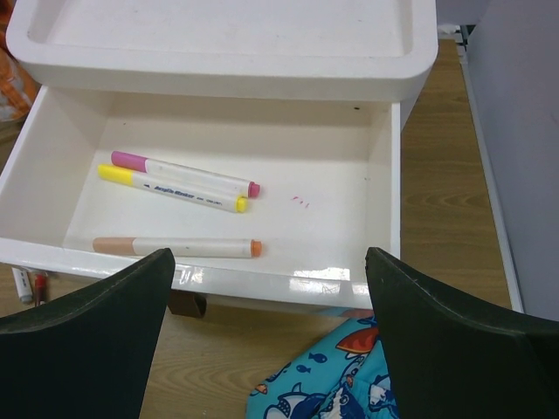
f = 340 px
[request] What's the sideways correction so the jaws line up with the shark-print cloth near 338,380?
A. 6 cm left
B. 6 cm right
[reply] B. 6 cm right
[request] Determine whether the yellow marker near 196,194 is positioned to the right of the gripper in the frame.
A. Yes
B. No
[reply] B. No
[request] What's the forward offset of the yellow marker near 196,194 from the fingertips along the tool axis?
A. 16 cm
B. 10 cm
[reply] B. 10 cm
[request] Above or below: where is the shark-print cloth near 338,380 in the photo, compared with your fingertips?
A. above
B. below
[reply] B. below
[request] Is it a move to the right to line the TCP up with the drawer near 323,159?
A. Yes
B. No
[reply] A. Yes
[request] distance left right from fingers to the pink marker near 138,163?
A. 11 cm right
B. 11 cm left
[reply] B. 11 cm left
